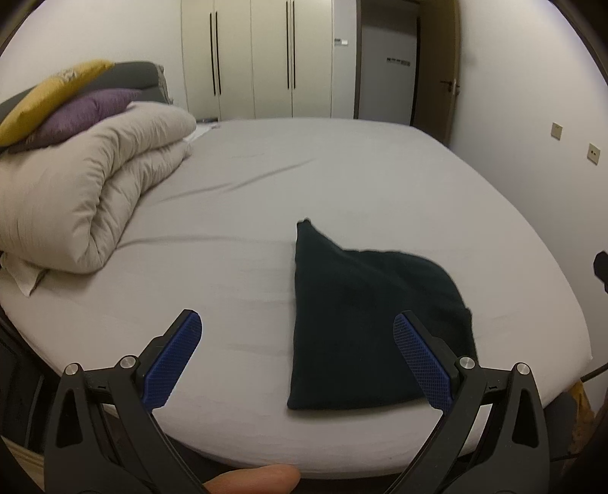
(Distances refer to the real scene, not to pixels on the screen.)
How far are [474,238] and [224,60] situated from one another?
2.323 m

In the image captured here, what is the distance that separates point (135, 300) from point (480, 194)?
844 mm

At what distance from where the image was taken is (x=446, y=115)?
6.682 ft

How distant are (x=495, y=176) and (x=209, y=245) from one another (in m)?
2.310

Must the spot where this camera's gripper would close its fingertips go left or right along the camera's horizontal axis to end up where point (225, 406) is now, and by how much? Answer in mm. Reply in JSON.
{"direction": "left", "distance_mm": 76}

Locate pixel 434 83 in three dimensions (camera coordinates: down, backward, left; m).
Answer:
(-2.025, -2.053, -1.706)

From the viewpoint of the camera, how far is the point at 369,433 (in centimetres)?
16.4

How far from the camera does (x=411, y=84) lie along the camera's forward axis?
8.041ft

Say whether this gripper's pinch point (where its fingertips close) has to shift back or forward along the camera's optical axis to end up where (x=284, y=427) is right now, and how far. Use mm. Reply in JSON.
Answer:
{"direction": "forward", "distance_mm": 47}

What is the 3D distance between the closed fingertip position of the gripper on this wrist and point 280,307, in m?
0.170

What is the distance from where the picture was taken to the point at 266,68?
1.684m

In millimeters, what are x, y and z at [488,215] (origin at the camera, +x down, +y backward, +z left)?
(-73, -436, -468)

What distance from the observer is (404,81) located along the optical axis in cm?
242.6

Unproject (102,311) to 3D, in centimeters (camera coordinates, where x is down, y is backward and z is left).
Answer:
(10.8, -27.0, 31.7)

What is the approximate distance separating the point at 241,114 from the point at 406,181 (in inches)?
77.85

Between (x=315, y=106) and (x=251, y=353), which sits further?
(x=315, y=106)

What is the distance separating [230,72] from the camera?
168.1 centimetres

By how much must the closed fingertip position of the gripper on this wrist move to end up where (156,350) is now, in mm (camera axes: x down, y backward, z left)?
(7, 57, 56)

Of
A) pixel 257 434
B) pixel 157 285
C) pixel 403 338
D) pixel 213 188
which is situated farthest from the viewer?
pixel 213 188

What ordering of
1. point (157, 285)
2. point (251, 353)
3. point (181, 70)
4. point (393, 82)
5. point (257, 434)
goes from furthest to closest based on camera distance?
point (393, 82), point (181, 70), point (157, 285), point (251, 353), point (257, 434)

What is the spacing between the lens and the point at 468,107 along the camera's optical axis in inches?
64.61

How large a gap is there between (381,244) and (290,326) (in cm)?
20.7

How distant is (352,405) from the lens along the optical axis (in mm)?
187

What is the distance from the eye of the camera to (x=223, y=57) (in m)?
1.564

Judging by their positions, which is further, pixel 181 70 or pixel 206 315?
pixel 181 70

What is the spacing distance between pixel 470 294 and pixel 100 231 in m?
0.620

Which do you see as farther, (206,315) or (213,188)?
(213,188)
